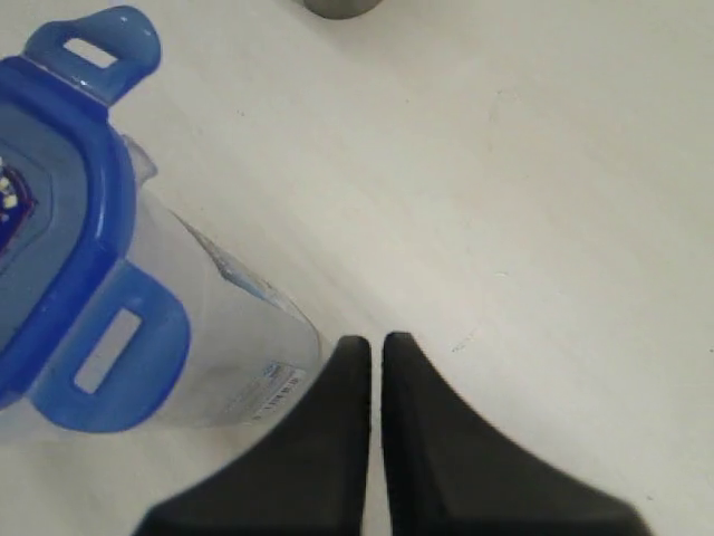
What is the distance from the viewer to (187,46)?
374mm

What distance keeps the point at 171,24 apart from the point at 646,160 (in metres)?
0.314

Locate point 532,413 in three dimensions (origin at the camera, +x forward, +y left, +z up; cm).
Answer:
(25.3, -8.1, -7.6)

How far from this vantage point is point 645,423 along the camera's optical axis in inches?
9.54

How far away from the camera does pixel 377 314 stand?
0.933 feet

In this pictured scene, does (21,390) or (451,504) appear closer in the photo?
(451,504)

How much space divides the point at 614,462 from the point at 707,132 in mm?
168

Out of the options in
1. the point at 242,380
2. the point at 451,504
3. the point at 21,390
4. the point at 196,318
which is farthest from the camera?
the point at 242,380

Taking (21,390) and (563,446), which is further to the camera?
(563,446)

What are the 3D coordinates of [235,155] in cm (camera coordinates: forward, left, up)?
(33.6, 7.3, 5.6)

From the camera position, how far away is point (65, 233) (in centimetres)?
12.2

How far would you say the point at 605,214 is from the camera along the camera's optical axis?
0.903ft

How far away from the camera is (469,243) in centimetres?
28.6

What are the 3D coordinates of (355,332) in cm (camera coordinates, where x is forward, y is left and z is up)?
(28.4, 0.0, -4.4)

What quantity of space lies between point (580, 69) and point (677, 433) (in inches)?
7.48

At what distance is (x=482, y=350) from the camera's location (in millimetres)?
267

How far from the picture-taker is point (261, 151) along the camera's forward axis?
333 millimetres

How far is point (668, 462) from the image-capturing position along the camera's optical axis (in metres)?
0.236

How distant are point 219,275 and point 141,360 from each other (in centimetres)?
5.7

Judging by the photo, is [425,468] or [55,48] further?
[55,48]

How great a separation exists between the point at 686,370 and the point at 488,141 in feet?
0.479

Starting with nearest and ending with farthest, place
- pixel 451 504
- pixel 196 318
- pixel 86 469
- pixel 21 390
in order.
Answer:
pixel 451 504
pixel 21 390
pixel 196 318
pixel 86 469

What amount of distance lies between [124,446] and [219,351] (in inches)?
6.40
